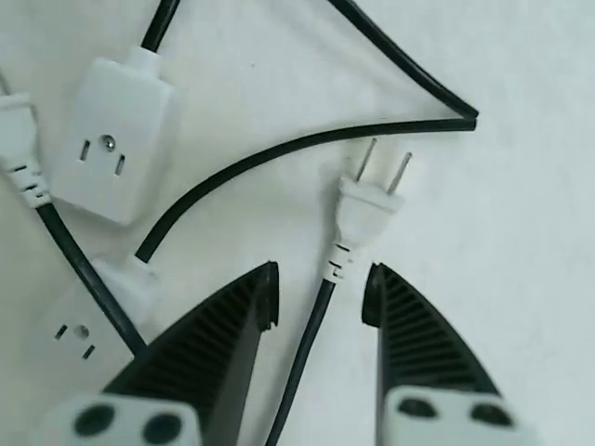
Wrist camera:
Please report the distance between the lens and the white two-prong plug at (x=371, y=205). In millimetres, please.
~155 millimeters

Please report the distance between the lens and the white rectangular outlet socket at (x=116, y=140). In millimetres, please.
~140 millimeters

Please report the distance between the lens and the white desk at (x=520, y=280). In millimetres, please.
~160 millimeters

Please report the distance between the lens and the point at (x=286, y=117). In millimetres, please.
~149 millimeters

Please report the distance between the lens and the point at (x=578, y=268). In millimetres, please.
~159 millimeters

Please report the distance between the lens and the point at (x=301, y=257). In millimetres, please.
~159 millimeters

what's the real distance the white rectangular outlet socket at (x=116, y=140) to the white desk at (x=520, y=280)
In millimetres, please.
~153 millimeters

Estimate, in the real 3D scene, the distance from the white two-prong plug at (x=371, y=205) to the point at (x=532, y=137). In millimetres, please.
~61 millimeters

